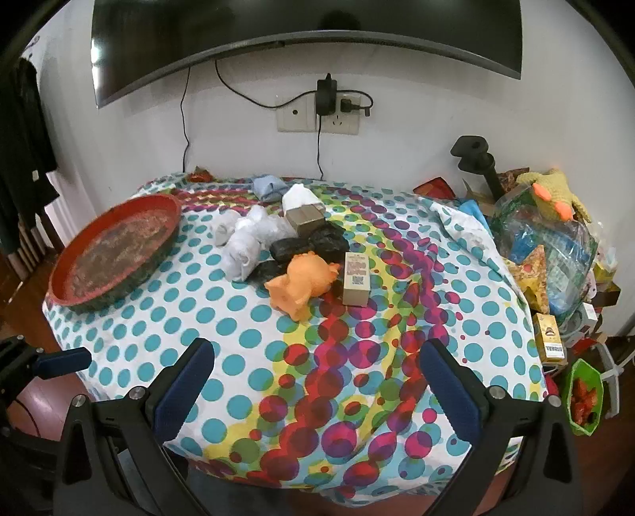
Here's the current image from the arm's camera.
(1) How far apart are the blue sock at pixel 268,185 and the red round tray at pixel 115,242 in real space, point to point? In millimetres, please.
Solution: 347
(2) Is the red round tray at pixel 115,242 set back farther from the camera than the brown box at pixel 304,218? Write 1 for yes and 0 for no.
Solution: 1
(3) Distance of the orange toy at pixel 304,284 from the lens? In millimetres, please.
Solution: 249
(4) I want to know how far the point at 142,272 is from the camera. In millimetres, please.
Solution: 290
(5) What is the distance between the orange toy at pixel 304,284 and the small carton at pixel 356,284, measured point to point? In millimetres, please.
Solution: 57
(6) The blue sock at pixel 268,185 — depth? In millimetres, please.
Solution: 417
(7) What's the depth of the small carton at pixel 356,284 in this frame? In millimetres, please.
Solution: 261
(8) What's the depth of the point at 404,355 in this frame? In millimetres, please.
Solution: 227
